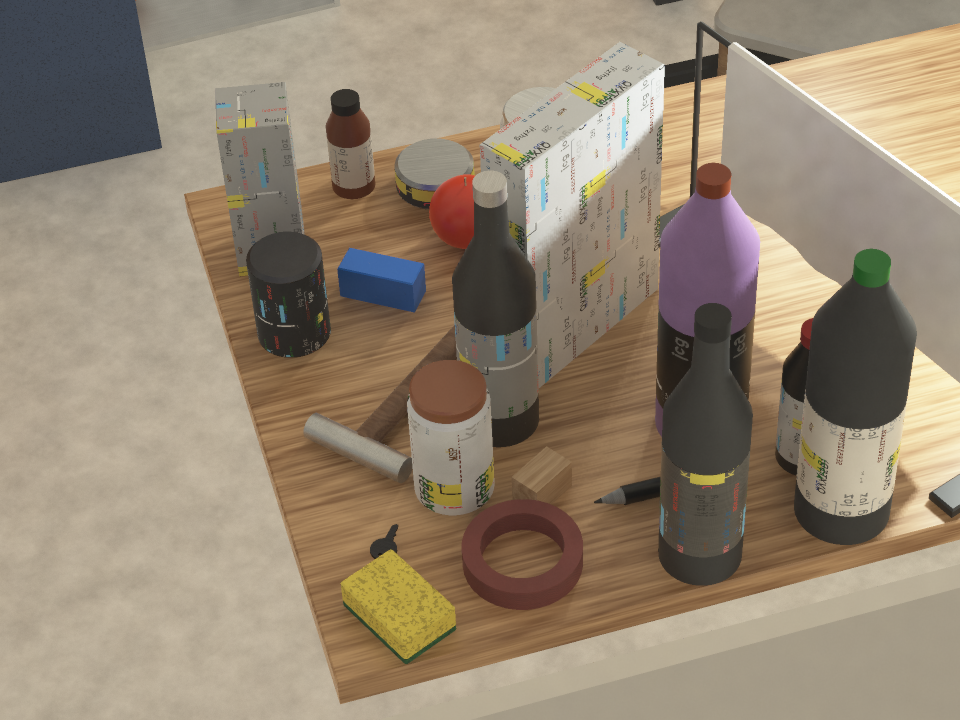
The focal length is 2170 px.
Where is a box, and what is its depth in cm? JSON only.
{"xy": [257, 164], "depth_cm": 214.7}
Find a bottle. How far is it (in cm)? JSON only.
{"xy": [705, 460], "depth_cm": 182.3}
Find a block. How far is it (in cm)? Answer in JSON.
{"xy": [382, 279], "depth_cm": 218.3}
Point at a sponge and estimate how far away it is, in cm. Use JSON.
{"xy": [398, 606], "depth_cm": 189.7}
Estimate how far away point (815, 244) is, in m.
2.090
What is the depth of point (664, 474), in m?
1.874
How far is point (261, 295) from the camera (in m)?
2.108
